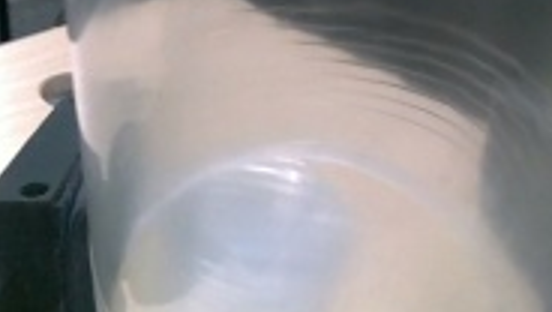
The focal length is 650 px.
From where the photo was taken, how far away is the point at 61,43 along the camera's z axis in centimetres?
53.5

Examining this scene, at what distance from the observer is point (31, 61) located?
506 millimetres

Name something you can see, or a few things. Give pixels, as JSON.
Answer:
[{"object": "held cup", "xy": [394, 175]}]

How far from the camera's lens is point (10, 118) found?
0.45m

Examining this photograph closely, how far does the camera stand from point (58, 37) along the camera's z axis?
0.54 metres

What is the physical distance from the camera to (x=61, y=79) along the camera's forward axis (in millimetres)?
497
